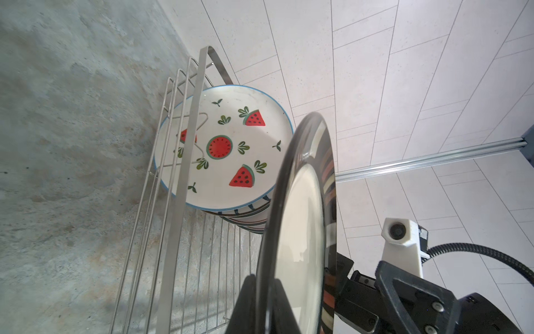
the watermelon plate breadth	4.0 cm
